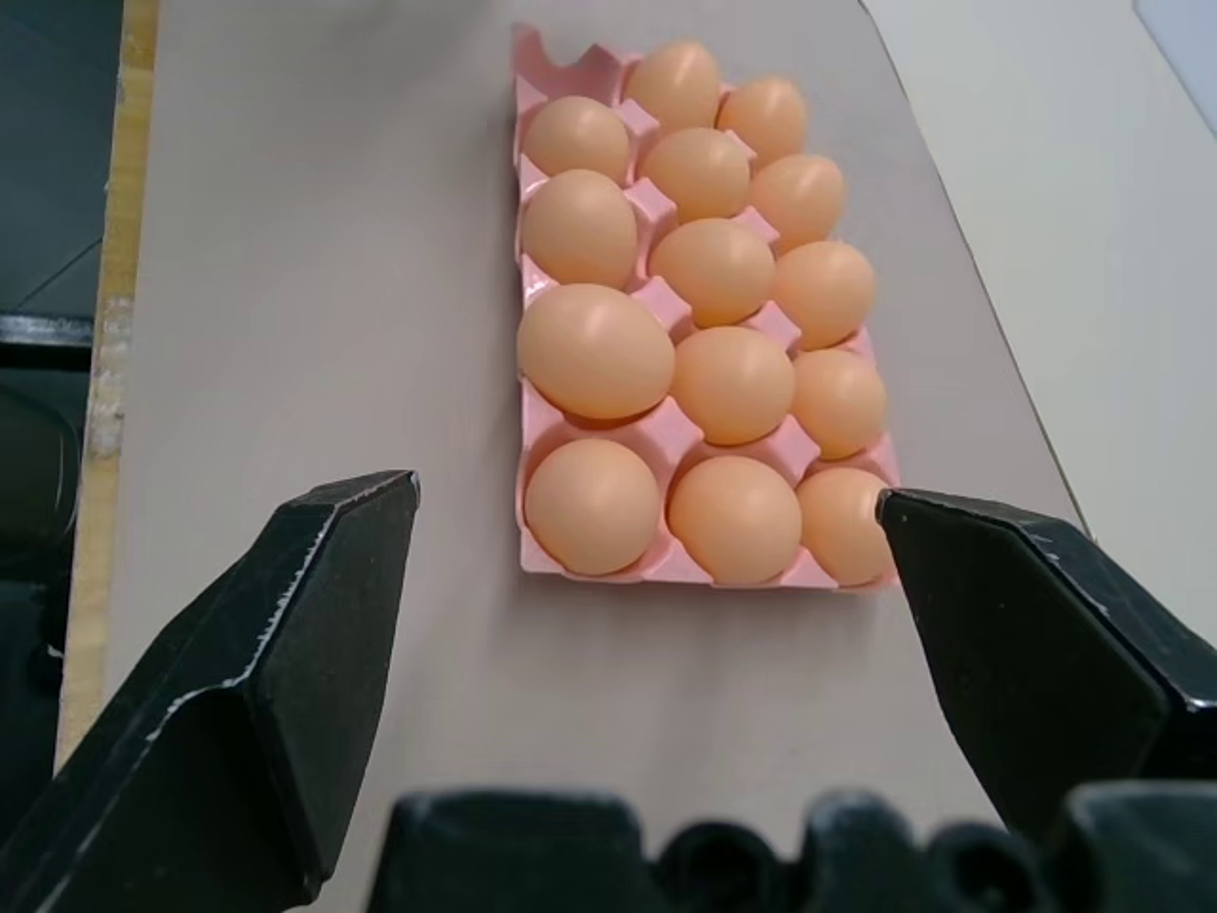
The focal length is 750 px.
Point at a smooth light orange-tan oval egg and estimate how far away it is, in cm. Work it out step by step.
Pixel: (577, 227)
Edge pixels: (521, 221), (635, 232)
Size in pixels = √((635 − 521)² + (232 − 221)²) = 115 px
Real size ≈ 3.7 cm
Distance from the camera = focal length × real size ÷ size in pixels = 750 × 3.7 ÷ 115 = 24.1 cm
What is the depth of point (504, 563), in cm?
22.9
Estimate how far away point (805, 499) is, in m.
0.242
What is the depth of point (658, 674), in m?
0.231
